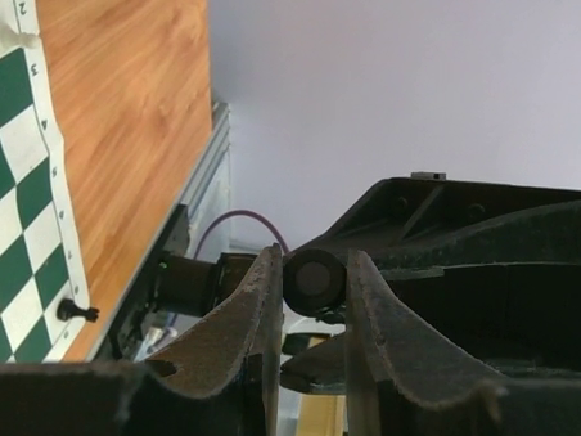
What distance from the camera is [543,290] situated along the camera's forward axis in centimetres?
19.0

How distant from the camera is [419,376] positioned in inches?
2.73

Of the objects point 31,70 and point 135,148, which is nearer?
point 31,70

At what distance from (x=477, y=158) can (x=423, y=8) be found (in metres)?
0.25

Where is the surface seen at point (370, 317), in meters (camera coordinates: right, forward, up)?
(0.014, 0.095, -0.017)

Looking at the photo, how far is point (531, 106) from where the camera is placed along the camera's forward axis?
74.0cm

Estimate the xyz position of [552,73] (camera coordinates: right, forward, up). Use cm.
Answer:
(34.5, 70.5, 19.0)

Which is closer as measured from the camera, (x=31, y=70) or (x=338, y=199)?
(x=31, y=70)

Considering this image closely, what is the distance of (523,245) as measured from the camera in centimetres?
17.2

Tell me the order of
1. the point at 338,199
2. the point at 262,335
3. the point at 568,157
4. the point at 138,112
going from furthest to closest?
the point at 338,199
the point at 568,157
the point at 138,112
the point at 262,335

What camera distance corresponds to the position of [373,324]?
92mm

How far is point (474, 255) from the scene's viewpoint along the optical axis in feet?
0.55

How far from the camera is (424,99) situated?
76.4cm

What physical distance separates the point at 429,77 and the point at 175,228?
0.39 m

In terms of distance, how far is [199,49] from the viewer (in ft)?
2.14

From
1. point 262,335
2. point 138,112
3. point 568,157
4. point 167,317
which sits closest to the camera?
point 262,335

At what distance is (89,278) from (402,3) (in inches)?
19.31

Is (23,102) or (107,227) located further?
(107,227)

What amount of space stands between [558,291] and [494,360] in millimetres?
34

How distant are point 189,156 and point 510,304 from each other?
21.31 inches

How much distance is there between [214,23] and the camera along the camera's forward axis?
2.451 feet

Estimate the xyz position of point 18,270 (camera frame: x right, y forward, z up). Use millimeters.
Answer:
(-175, 370, -34)

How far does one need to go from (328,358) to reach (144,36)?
40.3cm
